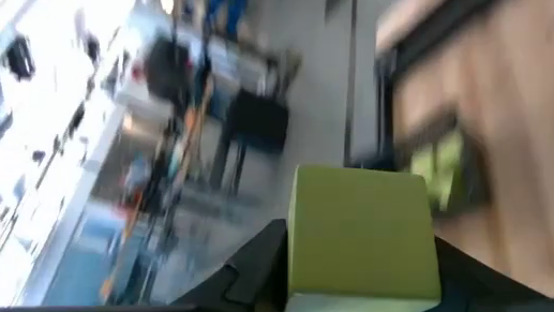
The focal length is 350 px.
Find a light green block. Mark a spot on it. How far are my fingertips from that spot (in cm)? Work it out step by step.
Where the fingertips would meet: at (339, 236), depth ≈ 11.0 cm
Light green block: at (363, 267), depth ≈ 7.4 cm
Ahead = object depth − fingertip depth = 7.4 − 11.0 = -3.6 cm
Right of the fingertips ≈ 0.2 cm
Down from the fingertips ≈ 0.0 cm
Distance = √(ahead² + right² + down²) = √((-3.6)² + 0.2² + 0.0²) = 3.6 cm
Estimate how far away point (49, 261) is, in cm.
362.2
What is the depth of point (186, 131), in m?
3.753
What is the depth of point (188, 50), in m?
4.000
